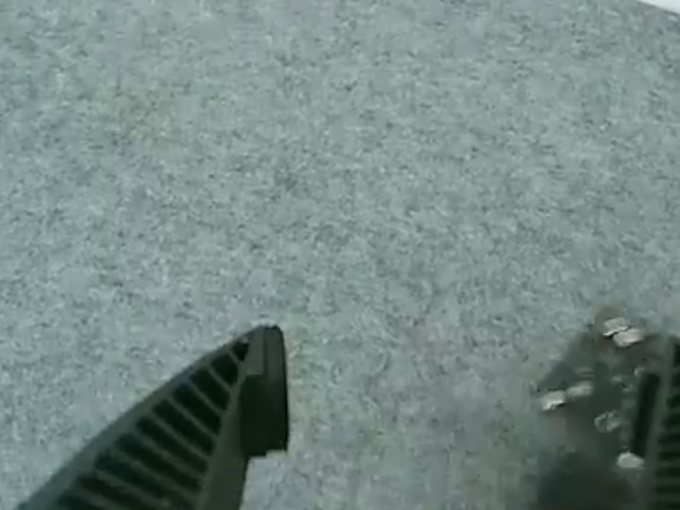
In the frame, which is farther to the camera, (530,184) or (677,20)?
(677,20)

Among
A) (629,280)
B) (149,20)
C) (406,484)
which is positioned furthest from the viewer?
(149,20)

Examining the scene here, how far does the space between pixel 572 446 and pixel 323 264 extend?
5.06 inches

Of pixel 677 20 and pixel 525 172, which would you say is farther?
pixel 677 20

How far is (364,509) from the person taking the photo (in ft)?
1.036

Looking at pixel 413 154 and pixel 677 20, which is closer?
pixel 413 154

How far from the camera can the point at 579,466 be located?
0.327m

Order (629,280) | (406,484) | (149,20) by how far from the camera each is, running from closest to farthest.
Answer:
(406,484)
(629,280)
(149,20)

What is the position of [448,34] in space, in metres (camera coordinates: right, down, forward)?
(0.058, -0.118, 0.427)

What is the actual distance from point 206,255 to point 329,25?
0.487 feet

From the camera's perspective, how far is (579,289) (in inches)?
14.29

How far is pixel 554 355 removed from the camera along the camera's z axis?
348mm

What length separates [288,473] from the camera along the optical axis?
32.0 centimetres

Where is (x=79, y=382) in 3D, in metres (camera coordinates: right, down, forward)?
(-0.107, 0.052, 0.333)

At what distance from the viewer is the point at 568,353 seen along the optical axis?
0.347m

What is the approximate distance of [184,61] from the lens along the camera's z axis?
1.345 ft

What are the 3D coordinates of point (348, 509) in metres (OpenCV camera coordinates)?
(0.003, 0.098, 0.316)

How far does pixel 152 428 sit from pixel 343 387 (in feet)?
0.771

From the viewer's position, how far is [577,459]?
0.328 metres

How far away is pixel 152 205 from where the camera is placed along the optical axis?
372 mm

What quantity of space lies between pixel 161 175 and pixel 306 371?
118 mm

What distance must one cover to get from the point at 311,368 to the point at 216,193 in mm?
96

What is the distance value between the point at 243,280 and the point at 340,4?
171 millimetres
